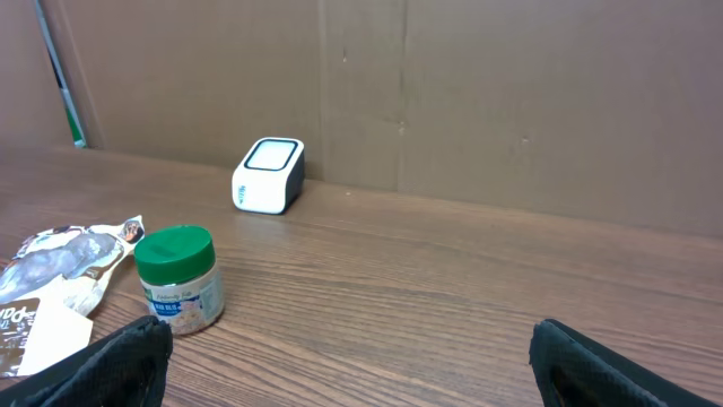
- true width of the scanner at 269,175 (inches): 4.6
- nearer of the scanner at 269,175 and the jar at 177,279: jar
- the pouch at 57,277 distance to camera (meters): 0.366
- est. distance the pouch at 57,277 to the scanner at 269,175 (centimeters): 28.0
